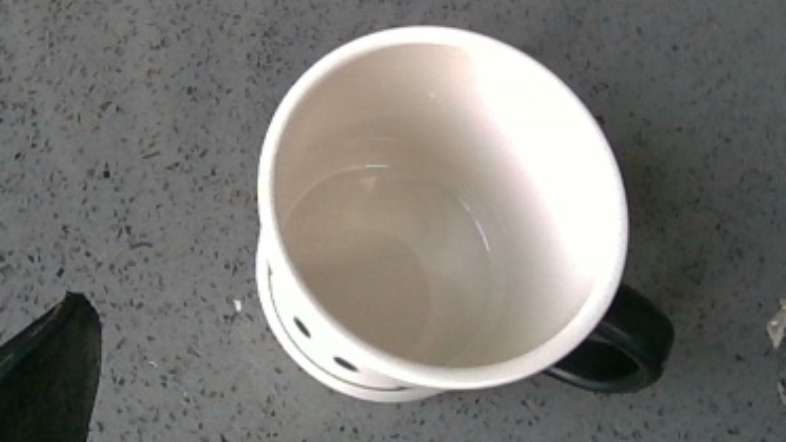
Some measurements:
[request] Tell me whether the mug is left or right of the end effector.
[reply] right
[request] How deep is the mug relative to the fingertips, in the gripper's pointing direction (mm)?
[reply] 151
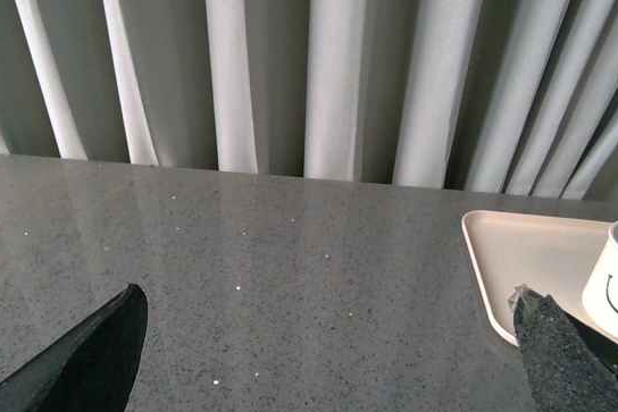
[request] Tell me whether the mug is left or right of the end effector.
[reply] right
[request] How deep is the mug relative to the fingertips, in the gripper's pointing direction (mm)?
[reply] 225
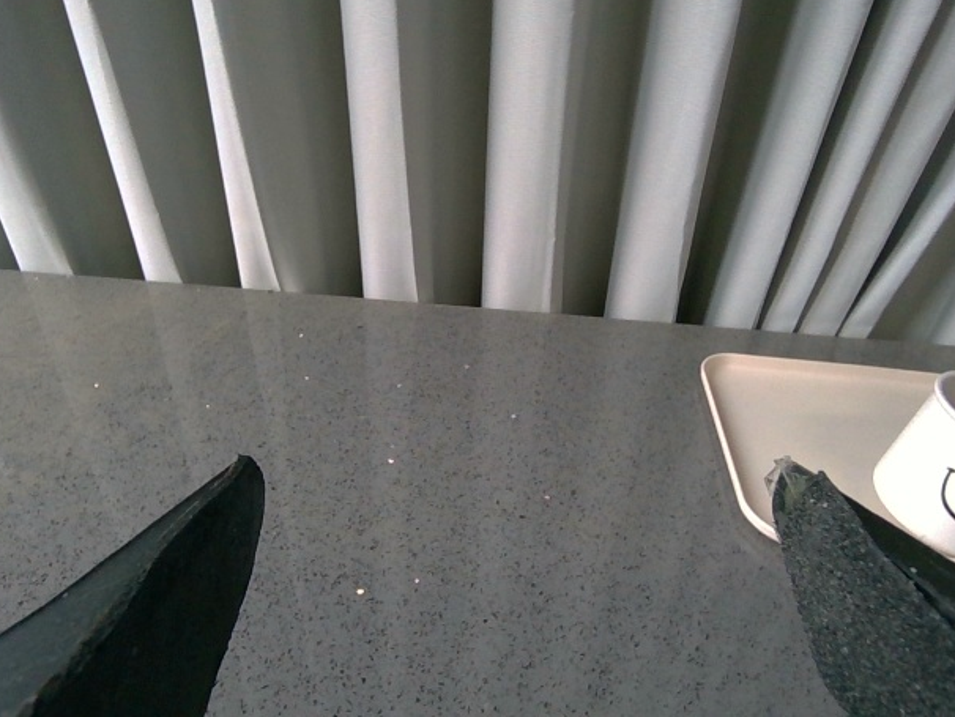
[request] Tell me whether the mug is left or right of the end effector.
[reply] right
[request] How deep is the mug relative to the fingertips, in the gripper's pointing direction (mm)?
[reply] 223
